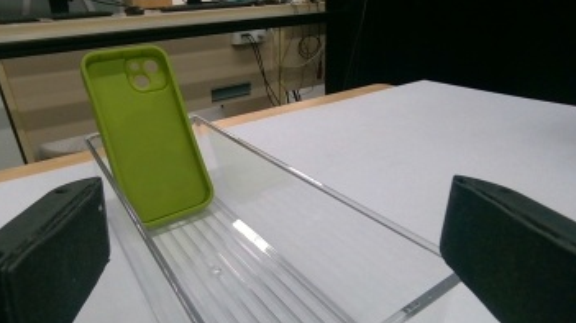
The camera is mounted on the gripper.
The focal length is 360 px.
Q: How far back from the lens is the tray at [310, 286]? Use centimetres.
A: 22.8 cm
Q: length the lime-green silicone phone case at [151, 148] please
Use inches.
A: 6.0 in
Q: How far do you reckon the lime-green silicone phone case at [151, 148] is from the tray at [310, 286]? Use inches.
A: 6.7 in
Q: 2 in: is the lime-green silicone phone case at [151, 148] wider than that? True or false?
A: True
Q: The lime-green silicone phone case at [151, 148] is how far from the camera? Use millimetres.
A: 303 mm
